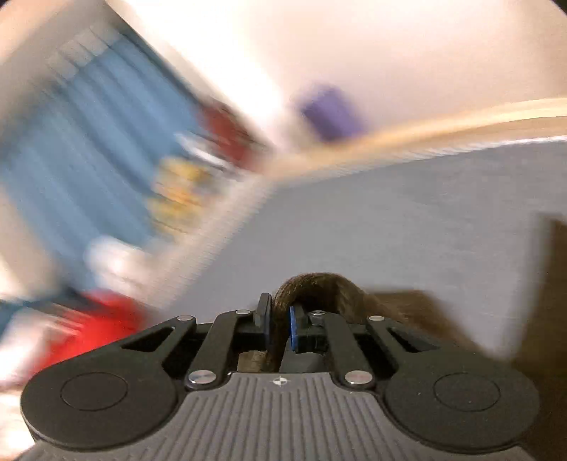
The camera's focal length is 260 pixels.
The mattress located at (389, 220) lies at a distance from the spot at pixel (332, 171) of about 0.436 metres.
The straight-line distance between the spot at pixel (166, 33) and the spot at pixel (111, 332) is 1.426 metres.
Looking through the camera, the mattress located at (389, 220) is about 0.482 metres away.
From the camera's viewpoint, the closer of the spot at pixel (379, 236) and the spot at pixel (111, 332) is the spot at pixel (379, 236).
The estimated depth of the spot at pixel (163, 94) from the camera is 1.622 metres.
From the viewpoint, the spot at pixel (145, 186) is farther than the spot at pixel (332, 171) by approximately 0.800 metres.
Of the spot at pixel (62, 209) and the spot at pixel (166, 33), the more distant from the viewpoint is the spot at pixel (62, 209).
